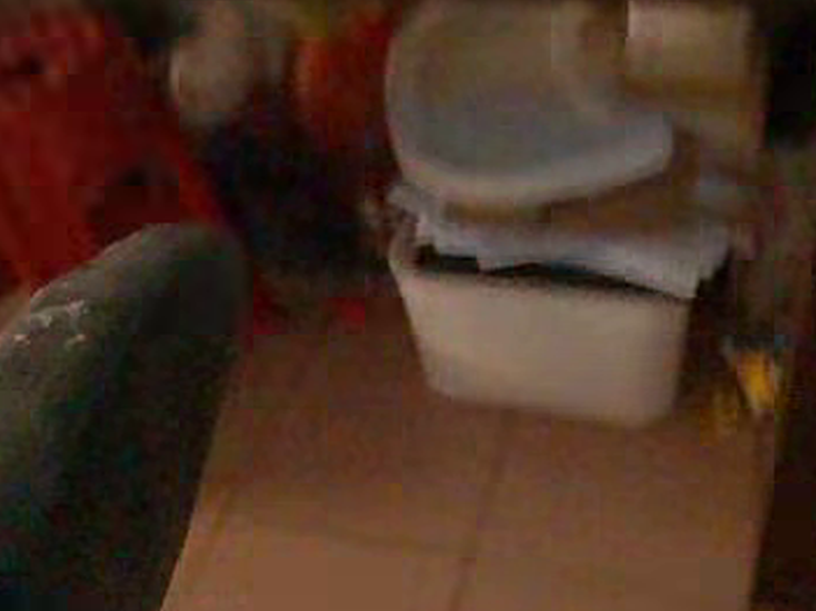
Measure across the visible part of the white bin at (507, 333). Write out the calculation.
Physical size ≈ 28.3 cm
Edge pixels: (407, 308), (678, 377)
Size in pixels = √((678 − 407)² + (377 − 308)²) = 280 px
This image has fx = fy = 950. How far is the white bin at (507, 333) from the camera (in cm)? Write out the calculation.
Distance from the camera = focal length × physical size ÷ size in pixels = 950 × 28.3 ÷ 280 = 96.0 cm
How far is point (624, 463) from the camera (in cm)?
97.2
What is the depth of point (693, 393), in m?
1.031
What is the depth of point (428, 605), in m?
0.878
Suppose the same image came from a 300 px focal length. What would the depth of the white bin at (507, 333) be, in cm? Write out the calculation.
Distance from the camera = focal length × physical size ÷ size in pixels = 300 × 28.3 ÷ 280 = 30.3 cm
